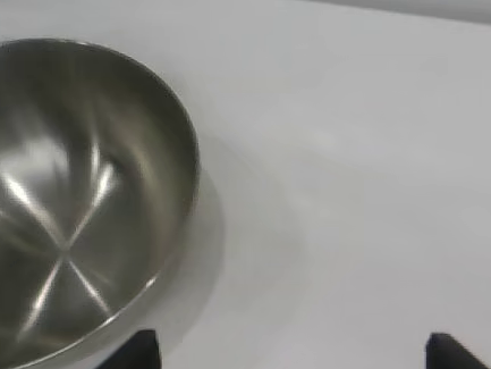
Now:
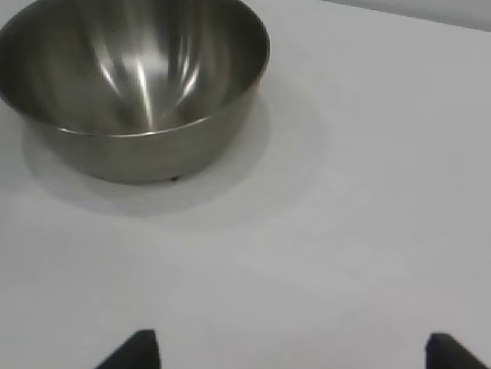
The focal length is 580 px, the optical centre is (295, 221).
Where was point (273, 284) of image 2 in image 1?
out of view
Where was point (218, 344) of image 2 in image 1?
out of view
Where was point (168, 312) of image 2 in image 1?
out of view
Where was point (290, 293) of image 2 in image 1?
out of view
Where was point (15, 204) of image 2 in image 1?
out of view
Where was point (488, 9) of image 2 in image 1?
out of view
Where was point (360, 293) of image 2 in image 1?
out of view
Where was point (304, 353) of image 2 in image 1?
out of view
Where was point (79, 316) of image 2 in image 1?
out of view
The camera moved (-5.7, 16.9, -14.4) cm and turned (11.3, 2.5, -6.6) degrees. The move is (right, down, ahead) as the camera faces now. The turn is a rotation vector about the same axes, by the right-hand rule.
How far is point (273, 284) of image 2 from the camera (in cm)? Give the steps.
Same point in image 1: out of view, so can't triangulate
Depth ≈ 41.3 cm
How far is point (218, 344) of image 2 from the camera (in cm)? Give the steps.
Same point in image 1: out of view, so can't triangulate
Depth ≈ 38.0 cm
